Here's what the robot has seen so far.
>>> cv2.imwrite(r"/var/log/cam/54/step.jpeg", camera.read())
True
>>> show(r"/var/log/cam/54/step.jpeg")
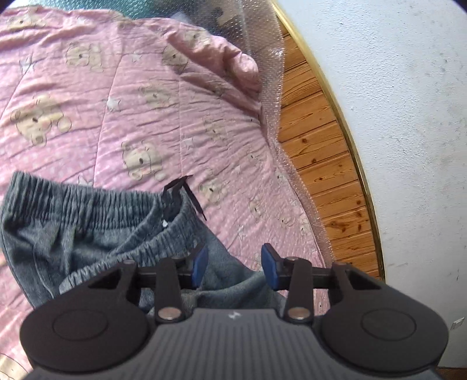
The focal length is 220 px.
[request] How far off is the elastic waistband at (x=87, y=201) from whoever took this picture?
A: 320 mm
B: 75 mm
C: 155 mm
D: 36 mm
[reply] C
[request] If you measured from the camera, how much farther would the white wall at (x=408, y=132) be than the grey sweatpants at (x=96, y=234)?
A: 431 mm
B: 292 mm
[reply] B
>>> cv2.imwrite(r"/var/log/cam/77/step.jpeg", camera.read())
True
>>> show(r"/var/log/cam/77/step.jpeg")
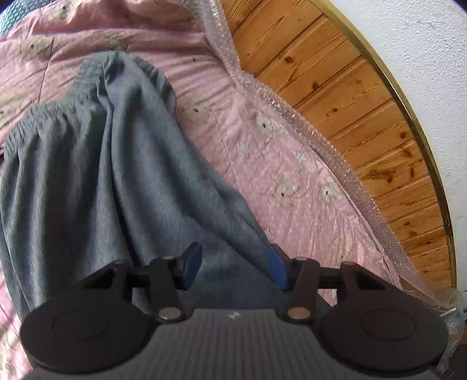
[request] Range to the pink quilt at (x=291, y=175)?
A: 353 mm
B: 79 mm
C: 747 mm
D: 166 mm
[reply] A
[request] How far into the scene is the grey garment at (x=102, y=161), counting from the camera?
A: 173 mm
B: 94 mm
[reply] A
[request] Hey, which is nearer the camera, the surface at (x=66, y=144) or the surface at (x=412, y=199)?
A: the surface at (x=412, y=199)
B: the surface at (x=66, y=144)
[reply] B
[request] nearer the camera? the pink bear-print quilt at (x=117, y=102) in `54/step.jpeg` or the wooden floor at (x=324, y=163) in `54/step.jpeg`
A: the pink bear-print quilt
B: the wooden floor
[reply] A
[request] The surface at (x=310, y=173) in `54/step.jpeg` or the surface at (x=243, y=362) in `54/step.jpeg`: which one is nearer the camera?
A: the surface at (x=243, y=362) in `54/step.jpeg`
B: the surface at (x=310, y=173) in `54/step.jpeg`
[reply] A
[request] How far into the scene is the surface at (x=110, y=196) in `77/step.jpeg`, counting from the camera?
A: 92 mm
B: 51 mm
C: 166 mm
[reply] C
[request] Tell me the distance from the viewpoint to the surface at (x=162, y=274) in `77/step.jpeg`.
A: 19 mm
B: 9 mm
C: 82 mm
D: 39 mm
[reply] C
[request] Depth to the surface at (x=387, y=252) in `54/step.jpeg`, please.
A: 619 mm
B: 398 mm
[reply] A
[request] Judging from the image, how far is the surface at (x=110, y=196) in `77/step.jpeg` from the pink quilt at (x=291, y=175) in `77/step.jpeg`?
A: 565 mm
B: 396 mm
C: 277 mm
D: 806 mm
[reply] C
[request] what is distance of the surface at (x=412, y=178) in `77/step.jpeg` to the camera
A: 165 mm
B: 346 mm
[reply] B
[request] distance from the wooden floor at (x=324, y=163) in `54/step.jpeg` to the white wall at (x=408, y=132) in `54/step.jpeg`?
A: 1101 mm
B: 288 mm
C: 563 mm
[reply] B
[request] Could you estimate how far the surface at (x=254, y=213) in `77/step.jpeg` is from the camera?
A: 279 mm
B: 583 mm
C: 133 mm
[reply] A
